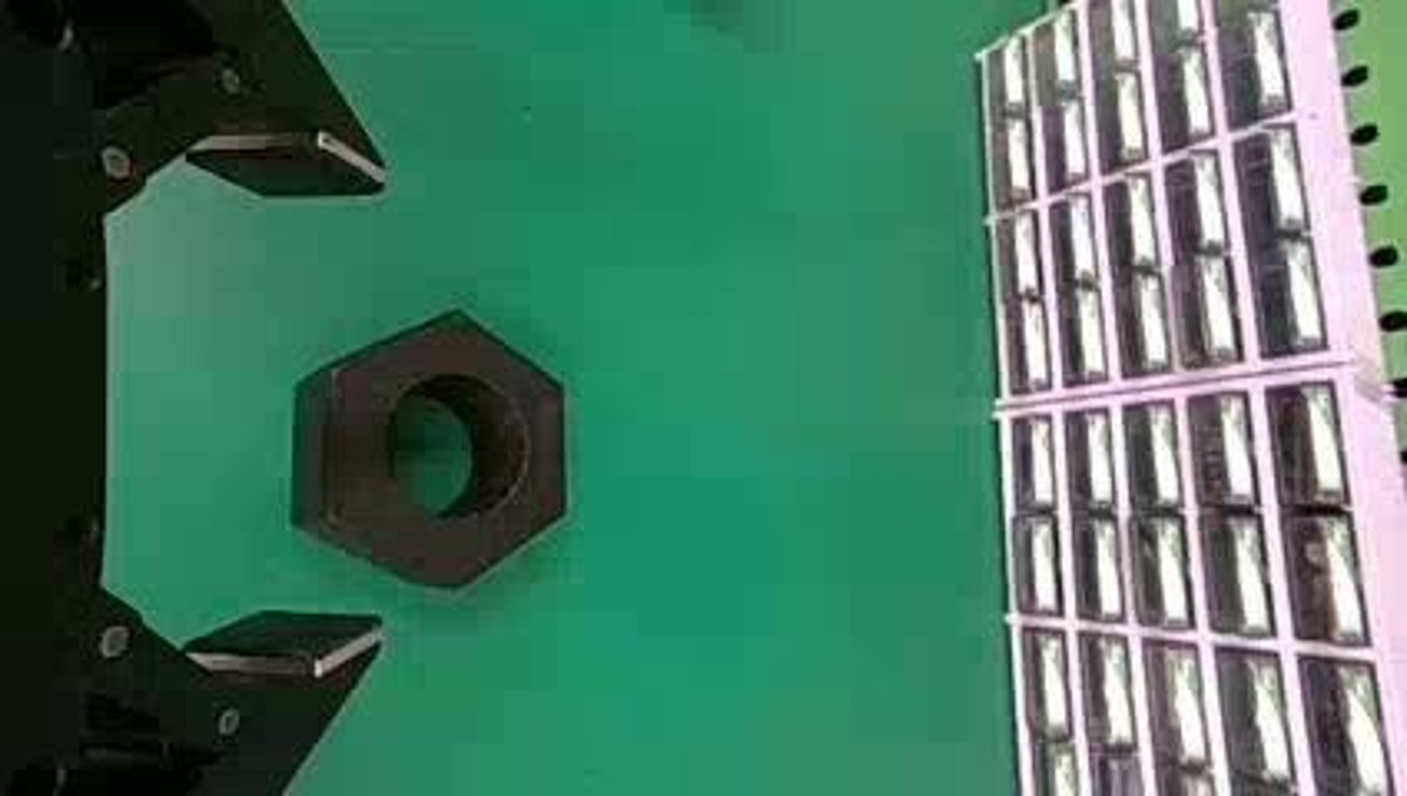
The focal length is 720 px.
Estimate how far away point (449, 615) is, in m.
0.289
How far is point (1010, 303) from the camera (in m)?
0.586
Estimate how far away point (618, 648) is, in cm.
33.7
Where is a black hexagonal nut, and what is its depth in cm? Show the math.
Position in the image: (446, 363)
Edge pixels: (429, 323), (429, 585)
Apparent size = 585 - 323 = 262 px
Actual size: about 8.8 cm
Depth = focal length * actual size / apparent size = 720 * 8.8 / 262 = 24.2 cm
